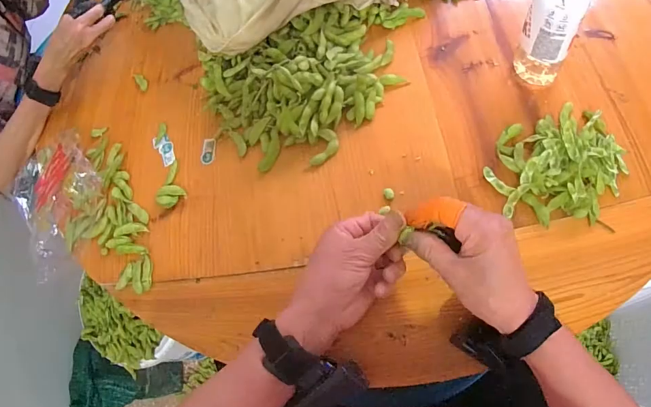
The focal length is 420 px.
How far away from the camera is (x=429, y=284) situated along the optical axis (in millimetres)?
402

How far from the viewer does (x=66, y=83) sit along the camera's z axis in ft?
1.920

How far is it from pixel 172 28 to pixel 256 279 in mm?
411

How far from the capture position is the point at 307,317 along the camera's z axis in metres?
0.327

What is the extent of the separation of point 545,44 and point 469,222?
0.240 m

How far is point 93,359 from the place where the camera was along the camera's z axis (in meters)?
0.956

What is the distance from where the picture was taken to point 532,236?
15.70 inches

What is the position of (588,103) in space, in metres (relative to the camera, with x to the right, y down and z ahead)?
(0.325, -0.121, 0.435)

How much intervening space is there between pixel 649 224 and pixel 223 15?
568 millimetres

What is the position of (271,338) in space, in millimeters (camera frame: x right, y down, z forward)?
(-48, 112, 336)

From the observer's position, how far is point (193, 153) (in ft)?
1.620

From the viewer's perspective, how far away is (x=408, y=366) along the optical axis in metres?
0.390

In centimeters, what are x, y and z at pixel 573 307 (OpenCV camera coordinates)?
(25.3, 11.6, 37.4)

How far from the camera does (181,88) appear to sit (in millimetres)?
532

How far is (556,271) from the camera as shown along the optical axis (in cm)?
38.5
